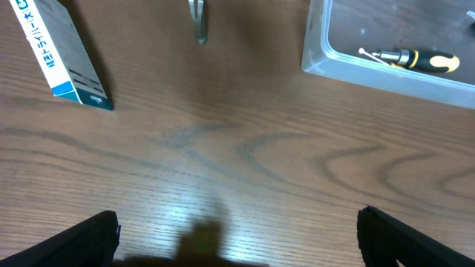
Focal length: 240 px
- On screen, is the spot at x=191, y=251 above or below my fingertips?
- The spot at x=191, y=251 appears below the fingertips in the picture.
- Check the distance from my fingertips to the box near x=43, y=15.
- Around 0.297 meters, I'd say.
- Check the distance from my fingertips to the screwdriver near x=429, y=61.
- Around 0.394 meters, I'd say.
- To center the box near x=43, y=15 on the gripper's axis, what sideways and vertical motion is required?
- It's 0.203 meters left and 0.073 meters up.
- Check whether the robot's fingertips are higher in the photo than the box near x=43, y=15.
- No.
